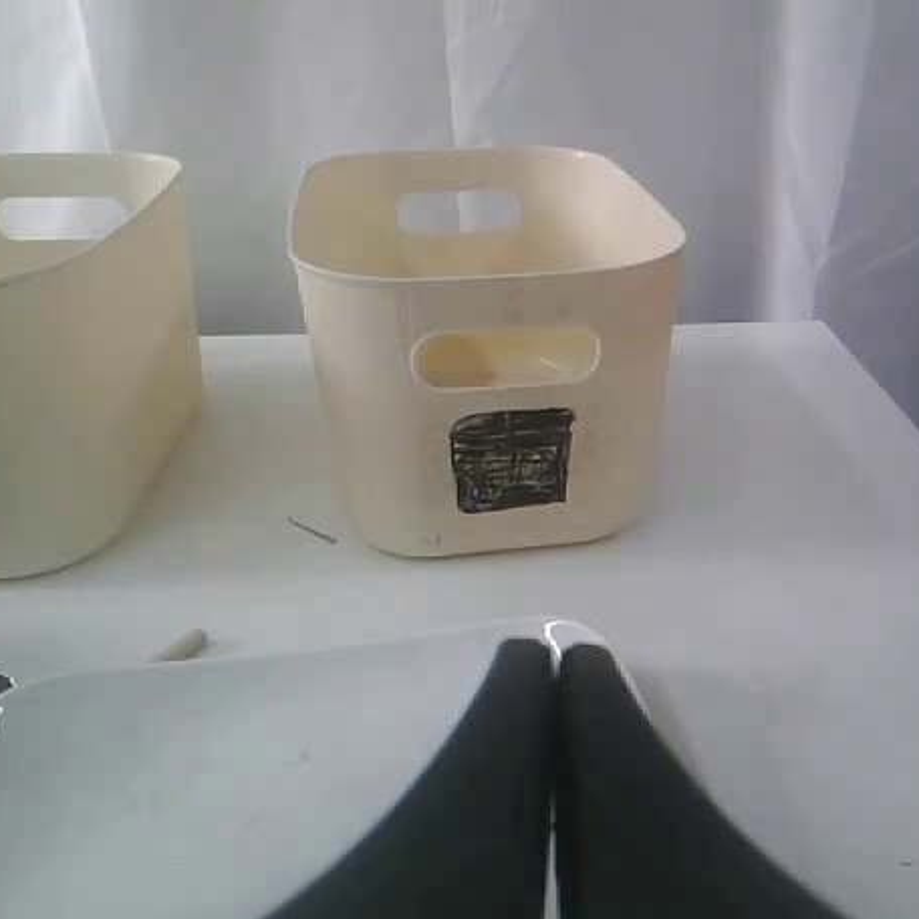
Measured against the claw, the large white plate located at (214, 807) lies left.
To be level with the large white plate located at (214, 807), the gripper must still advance 17 cm.
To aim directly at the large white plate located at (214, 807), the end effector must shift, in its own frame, down.
